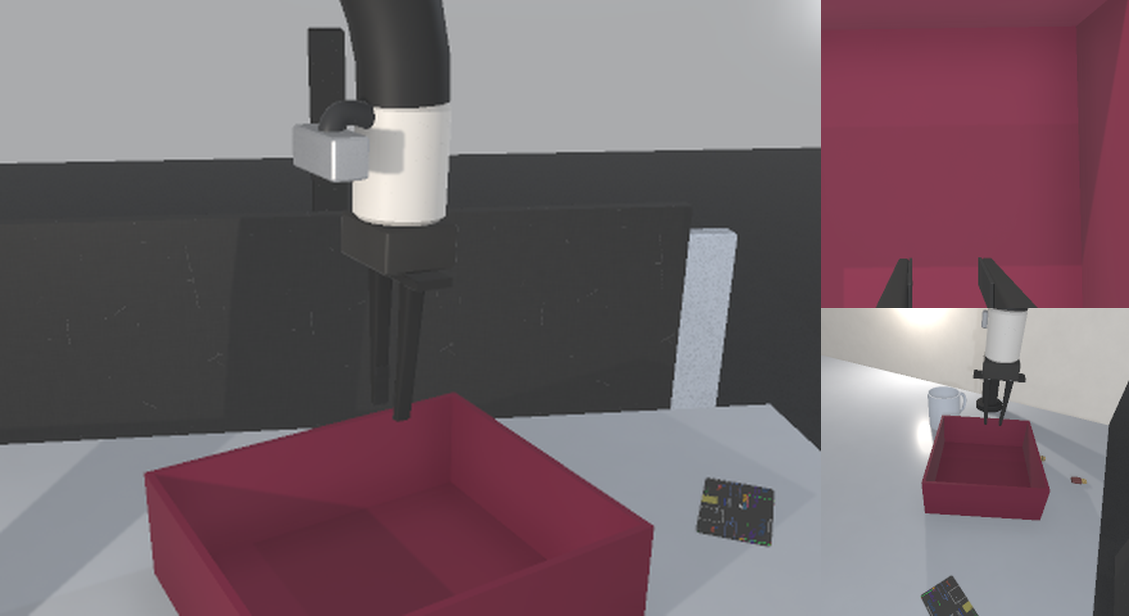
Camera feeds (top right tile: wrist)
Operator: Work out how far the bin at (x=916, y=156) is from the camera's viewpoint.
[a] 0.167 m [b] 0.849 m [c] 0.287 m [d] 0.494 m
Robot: c
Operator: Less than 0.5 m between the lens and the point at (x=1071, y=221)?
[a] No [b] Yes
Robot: b
